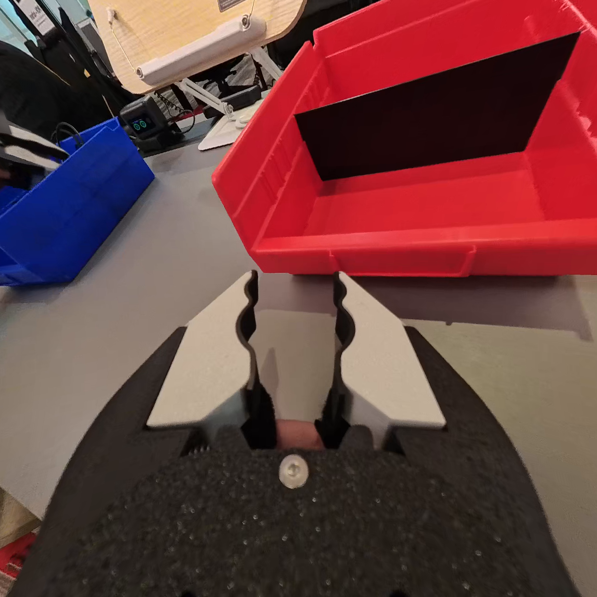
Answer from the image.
Roughly how far is the blue bin @ column 80, row 200 from the grey table @ column 129, row 307 in the actual scene? Use centimetres. Return JSON. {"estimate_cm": 22.4}
distance camera the spot at pixel column 231, row 548
Use centimetres. Return JSON. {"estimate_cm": 4.0}
i need the depth for the spot at pixel column 481, row 349
Use centimetres. Return JSON. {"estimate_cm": 14.7}
When you look at this picture and think about how far things are from the camera, which would you say is nearer, the blue bin @ column 80, row 200 or the grey table @ column 129, row 307? Return JSON. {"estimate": "grey table"}
Compare the depth of the black divider @ column 436, row 113 and the red bin @ column 404, row 252. Which is farther? Return JSON. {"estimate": "black divider"}
Camera distance of the spot at pixel column 302, row 133? Use centimetres. Return JSON. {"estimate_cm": 24.4}
What distance is the spot at pixel column 410, row 421 from the camera at? Use centimetres. Return JSON. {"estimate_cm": 6.2}
